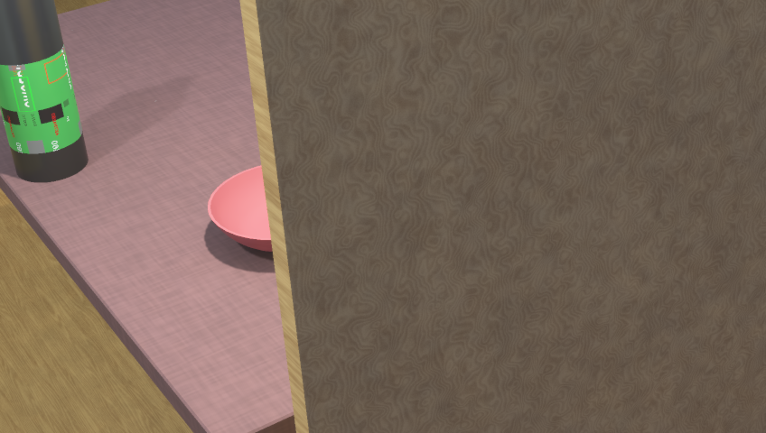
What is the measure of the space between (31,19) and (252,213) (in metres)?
0.33

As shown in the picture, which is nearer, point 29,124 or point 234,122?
point 29,124

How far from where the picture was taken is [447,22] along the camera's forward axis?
0.72m

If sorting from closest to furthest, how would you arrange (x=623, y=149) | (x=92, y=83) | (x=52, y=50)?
(x=623, y=149)
(x=52, y=50)
(x=92, y=83)

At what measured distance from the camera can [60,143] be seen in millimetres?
1447

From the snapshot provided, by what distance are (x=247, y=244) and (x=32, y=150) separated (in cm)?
34.2

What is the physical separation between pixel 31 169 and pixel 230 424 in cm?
54.0

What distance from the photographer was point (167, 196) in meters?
1.42

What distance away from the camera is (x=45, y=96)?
1.41 m

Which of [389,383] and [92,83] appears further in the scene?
[92,83]

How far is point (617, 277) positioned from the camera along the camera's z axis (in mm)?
914

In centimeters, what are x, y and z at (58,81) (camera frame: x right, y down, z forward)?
(-37.9, -15.8, 141.6)

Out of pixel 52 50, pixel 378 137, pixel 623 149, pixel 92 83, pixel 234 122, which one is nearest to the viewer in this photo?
pixel 378 137

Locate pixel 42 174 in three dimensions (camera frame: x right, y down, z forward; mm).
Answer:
(-410, -51, 1457)

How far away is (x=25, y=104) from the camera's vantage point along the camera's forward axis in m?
1.41

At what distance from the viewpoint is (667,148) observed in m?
0.88

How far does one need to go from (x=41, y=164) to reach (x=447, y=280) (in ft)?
2.58

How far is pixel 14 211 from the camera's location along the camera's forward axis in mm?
2956

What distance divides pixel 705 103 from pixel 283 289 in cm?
35.0

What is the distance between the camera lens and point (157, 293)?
1247mm

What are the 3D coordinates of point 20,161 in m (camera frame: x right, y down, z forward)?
(-0.436, -0.066, 1.457)

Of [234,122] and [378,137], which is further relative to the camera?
[234,122]

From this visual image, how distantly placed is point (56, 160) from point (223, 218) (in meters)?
0.26
